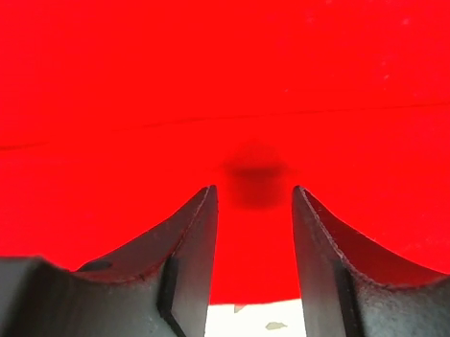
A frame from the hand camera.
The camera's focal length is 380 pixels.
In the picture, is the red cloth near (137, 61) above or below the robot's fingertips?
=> Above.
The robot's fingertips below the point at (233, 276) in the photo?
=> No.
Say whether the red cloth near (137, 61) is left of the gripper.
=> Yes.
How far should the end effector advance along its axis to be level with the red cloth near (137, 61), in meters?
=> 0.041
